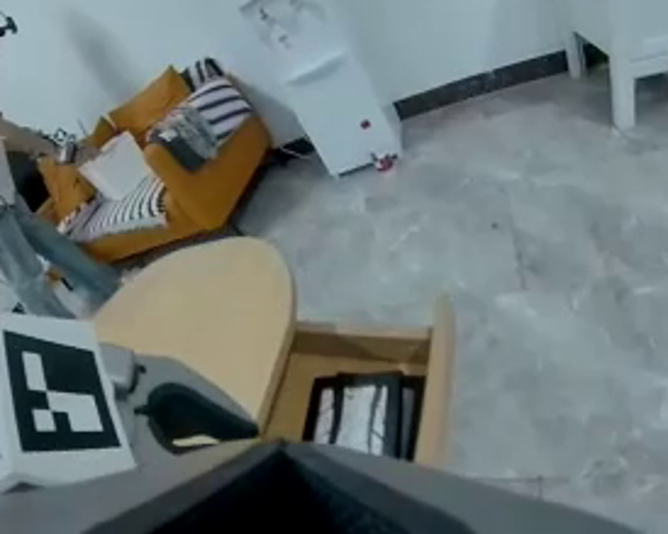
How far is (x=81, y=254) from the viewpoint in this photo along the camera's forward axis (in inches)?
63.69

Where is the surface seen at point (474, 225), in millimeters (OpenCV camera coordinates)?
(382, -111, 978)

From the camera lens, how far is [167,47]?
1.412 m

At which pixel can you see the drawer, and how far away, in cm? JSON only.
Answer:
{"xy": [437, 379], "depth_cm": 32.7}

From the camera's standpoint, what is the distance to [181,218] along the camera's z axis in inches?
50.77

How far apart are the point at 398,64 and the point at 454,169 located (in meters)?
0.556

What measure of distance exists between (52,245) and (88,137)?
632 mm

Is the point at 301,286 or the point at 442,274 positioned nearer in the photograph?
the point at 442,274

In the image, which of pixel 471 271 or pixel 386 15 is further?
pixel 386 15

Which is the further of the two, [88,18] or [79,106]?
[79,106]

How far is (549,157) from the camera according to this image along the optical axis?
3.321ft

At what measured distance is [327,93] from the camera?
1.200m

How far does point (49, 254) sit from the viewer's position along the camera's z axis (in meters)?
1.498

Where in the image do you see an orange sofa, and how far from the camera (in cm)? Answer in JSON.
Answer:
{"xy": [159, 162], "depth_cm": 112.5}

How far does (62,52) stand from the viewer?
56.37 inches

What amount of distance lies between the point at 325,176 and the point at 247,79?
57.8 centimetres

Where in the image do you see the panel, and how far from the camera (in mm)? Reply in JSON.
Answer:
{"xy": [359, 410], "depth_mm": 399}

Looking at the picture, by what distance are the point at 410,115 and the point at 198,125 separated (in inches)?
35.35

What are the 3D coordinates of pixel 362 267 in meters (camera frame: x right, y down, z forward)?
(0.081, 0.000, 1.060)

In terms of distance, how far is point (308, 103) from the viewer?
1.239m
